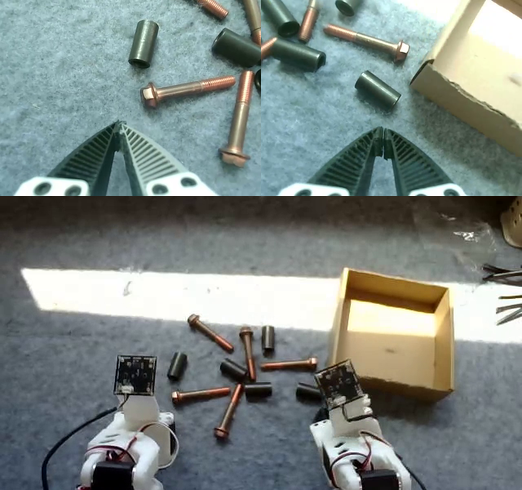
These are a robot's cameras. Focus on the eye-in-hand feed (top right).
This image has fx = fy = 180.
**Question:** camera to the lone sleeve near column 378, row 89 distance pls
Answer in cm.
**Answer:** 13.9 cm

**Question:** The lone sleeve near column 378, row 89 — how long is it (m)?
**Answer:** 0.035 m

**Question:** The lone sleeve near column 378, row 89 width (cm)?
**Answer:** 1.6 cm

